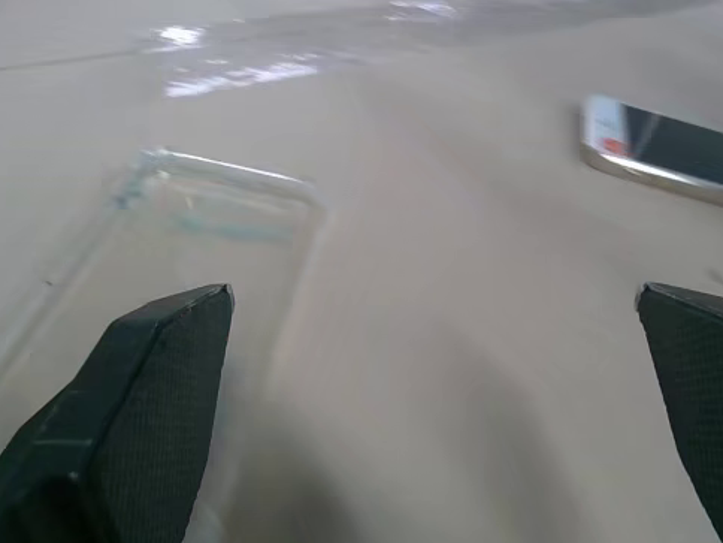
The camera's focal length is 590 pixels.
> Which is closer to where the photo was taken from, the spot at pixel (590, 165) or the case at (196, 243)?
the case at (196, 243)
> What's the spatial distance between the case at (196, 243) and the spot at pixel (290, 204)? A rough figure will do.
35 mm
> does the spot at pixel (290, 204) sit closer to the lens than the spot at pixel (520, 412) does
no
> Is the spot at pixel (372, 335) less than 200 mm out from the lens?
yes
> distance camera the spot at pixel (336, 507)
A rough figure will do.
122 mm
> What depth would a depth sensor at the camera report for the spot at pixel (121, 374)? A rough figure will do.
67 mm
